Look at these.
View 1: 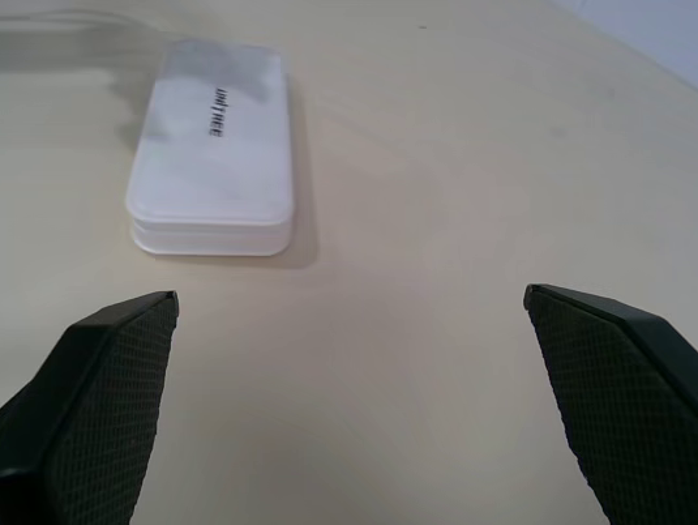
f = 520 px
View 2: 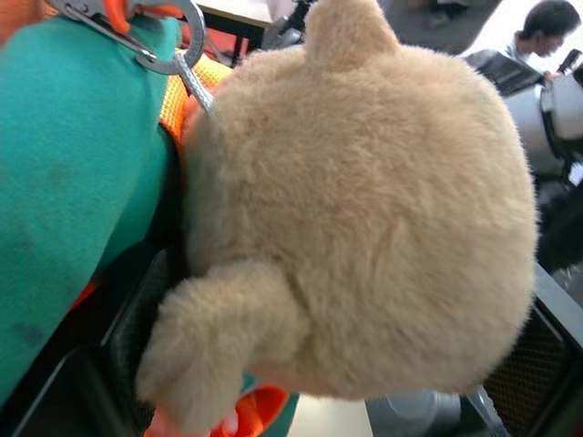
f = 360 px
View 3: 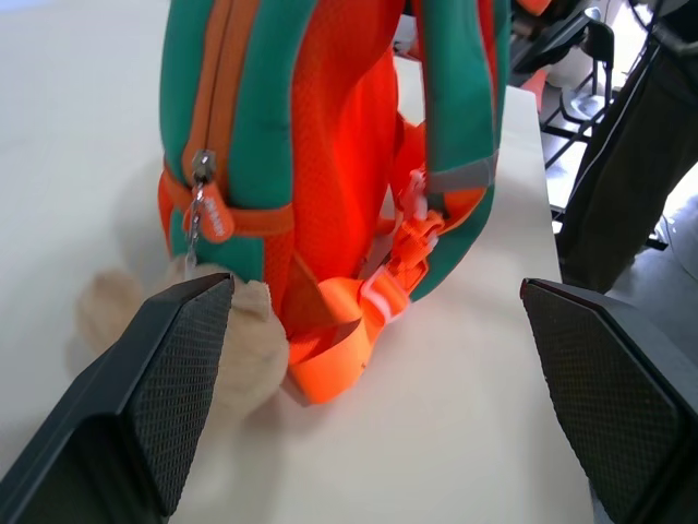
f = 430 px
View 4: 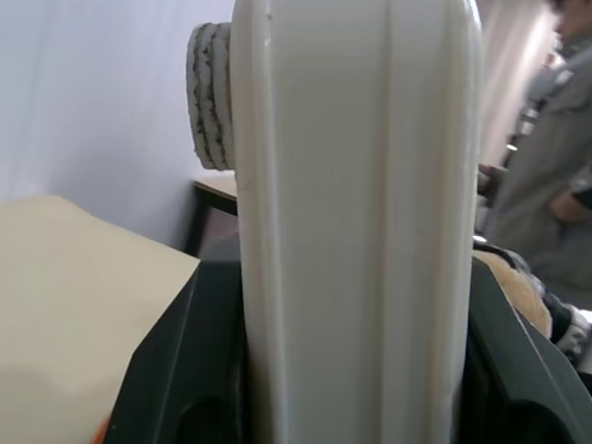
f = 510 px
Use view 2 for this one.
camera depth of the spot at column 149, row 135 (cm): 7.2
